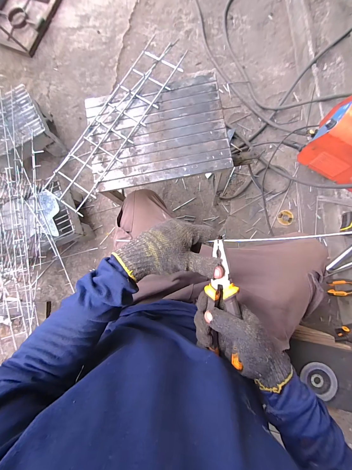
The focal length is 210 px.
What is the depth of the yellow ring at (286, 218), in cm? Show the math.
Edges: (276, 217), (293, 217)
Physical size ≈ 7.0 cm
Apparent size = 293 − 276 = 17 px
Distance = focal length × physical size / apparent size = 210 × 7.0 / 17 = 86.5 cm
